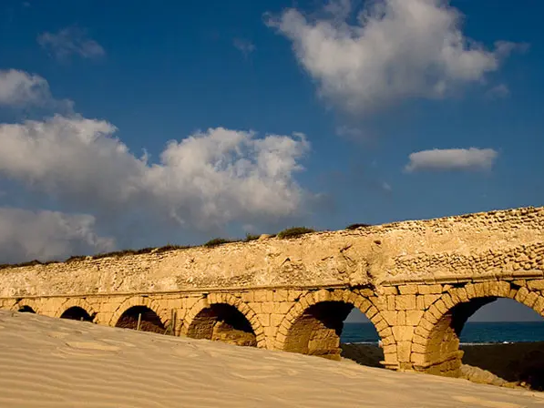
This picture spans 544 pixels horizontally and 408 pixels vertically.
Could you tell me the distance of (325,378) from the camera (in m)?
4.75

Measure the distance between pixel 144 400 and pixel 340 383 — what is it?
6.76 ft

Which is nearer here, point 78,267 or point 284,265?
point 284,265

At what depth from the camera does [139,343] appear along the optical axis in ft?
17.5

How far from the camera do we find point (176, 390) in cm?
354

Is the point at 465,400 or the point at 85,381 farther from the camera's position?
the point at 465,400

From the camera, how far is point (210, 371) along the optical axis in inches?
169

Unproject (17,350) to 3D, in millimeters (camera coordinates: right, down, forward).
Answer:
(-2120, 1221, 3960)

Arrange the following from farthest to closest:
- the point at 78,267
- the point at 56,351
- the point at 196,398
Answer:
the point at 78,267, the point at 56,351, the point at 196,398

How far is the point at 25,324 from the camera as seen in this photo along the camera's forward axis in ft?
17.7

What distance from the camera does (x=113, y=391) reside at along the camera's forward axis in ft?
10.8

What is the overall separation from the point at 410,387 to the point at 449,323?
21.9 ft

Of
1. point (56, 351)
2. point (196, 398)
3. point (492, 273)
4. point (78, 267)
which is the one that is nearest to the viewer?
point (196, 398)

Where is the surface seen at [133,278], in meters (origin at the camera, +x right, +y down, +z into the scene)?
(-4.84, 2.60, 16.55)

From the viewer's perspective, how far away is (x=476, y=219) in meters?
10.6

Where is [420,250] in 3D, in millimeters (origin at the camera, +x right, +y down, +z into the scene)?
(3527, 1118, 11151)

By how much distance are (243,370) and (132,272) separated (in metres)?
13.0

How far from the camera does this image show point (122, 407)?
298cm

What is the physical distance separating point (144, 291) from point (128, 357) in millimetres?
12041

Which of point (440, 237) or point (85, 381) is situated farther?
point (440, 237)

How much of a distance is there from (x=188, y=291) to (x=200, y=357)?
10136 mm

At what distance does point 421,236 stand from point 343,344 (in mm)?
10124

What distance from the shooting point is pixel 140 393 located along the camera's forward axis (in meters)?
3.33
